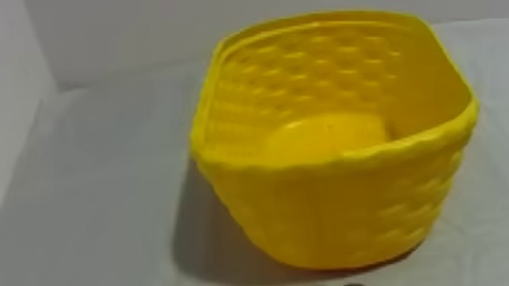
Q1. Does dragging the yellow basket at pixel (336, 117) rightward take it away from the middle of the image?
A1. yes

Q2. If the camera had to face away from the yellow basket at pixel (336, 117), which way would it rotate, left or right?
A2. left

